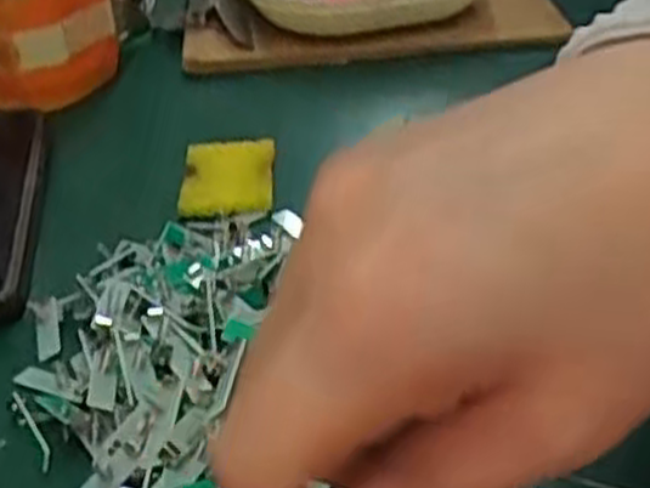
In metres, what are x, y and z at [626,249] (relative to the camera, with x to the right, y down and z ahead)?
(0.051, 0.001, 0.165)

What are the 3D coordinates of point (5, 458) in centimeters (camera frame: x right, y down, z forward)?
(-9.8, 6.6, 29.6)

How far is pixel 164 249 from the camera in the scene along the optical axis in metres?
0.366

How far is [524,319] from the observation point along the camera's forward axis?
0.524 ft

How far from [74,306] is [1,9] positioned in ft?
0.608

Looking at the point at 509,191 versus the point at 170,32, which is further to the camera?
the point at 170,32

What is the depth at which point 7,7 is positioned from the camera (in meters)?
0.465

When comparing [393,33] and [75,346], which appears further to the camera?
[393,33]

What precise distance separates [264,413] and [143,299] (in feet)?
0.592

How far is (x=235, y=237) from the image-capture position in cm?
37.1

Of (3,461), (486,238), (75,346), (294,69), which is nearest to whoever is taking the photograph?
(486,238)

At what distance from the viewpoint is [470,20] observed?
0.547 metres

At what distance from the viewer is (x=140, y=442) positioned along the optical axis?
280 millimetres

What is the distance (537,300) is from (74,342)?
21.2 cm

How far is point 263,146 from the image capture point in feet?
1.440

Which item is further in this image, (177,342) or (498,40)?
(498,40)

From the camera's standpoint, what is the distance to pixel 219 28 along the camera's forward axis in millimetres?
555

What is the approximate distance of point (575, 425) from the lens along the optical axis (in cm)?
16.7

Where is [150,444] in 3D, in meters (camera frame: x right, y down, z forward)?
(-0.051, 0.058, 0.279)

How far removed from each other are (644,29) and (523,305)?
6.5 cm

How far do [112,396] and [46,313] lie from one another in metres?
0.062

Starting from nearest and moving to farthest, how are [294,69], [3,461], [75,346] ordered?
[3,461] < [75,346] < [294,69]
